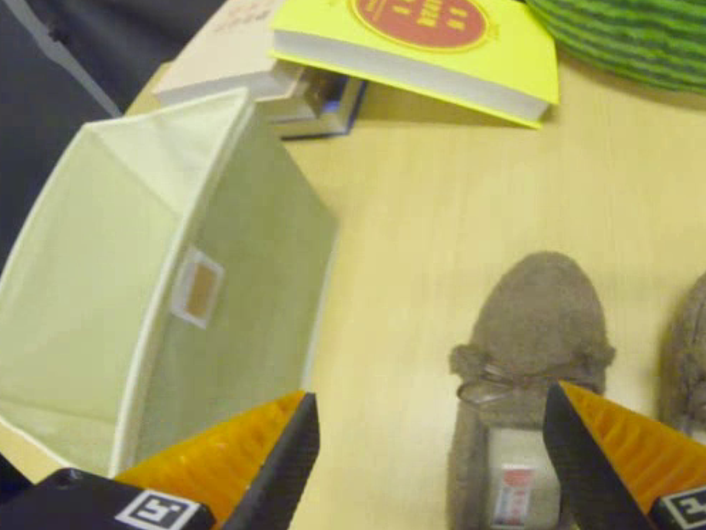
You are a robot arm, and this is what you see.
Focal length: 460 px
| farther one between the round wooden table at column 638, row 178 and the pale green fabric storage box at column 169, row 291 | The round wooden table. |
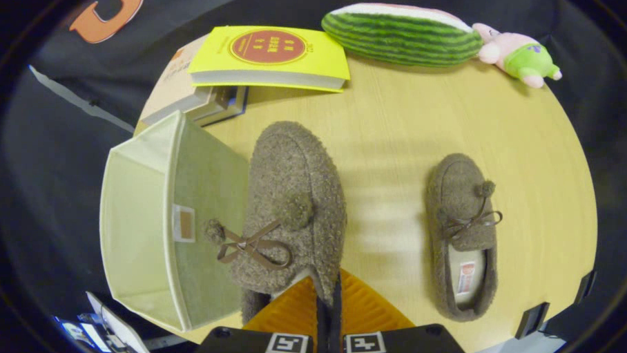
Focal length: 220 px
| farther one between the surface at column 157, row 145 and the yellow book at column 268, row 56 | The yellow book at column 268, row 56. |
